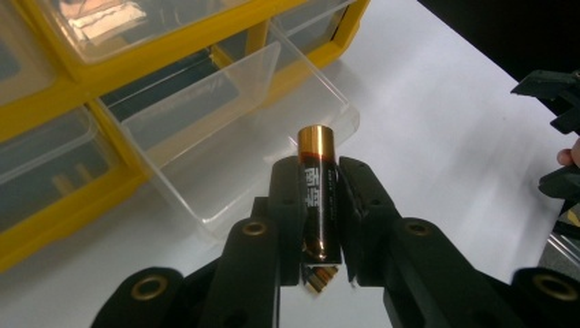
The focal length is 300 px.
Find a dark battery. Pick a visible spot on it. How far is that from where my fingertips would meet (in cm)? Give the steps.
Where the fingertips would meet: pixel (315, 183), depth ≈ 11.4 cm
Dark battery: pixel (320, 254), depth ≈ 8.4 cm
Ahead = object depth - fingertip depth = 8.4 - 11.4 = -3.0 cm
Right of the fingertips ≈ -0.1 cm
Down from the fingertips ≈ 1.8 cm
Total distance = √(ahead² + right² + down²) = √((-3.0)² + (-0.1)² + 1.8²) = 3.5 cm
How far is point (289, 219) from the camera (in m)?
0.075
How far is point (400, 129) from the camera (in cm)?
33.0
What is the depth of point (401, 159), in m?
0.313
